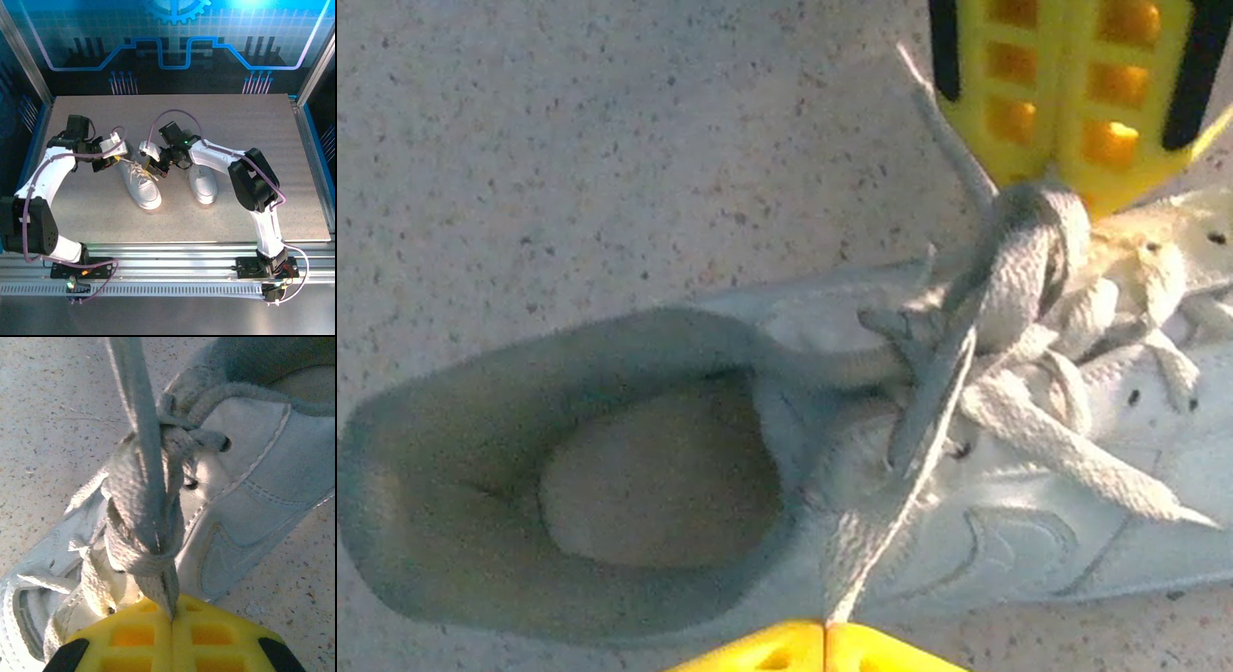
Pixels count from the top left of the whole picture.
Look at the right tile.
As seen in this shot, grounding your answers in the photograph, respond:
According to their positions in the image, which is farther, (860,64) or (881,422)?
(860,64)

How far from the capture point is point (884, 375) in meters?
0.130

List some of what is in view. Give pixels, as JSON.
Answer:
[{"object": "lace strand", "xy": [879, 509]}]

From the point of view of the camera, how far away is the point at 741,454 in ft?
0.800

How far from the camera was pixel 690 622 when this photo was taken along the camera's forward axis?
15.2cm

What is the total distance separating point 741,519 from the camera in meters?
0.240

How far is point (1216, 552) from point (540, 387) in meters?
0.155

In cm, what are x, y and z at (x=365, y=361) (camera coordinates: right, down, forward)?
(-16.1, 1.0, 29.9)

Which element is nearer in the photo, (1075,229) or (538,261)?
(1075,229)

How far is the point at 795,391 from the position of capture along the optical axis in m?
0.146

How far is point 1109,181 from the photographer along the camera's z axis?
141 millimetres

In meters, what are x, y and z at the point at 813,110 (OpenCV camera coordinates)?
(0.010, -0.077, 0.270)

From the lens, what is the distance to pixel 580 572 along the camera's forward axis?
0.159m

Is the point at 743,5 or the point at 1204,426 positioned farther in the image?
the point at 743,5

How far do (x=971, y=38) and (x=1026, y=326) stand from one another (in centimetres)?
5.4

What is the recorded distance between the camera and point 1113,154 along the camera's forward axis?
13.9cm

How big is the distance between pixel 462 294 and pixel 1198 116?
0.255 m

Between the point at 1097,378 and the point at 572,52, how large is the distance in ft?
0.806
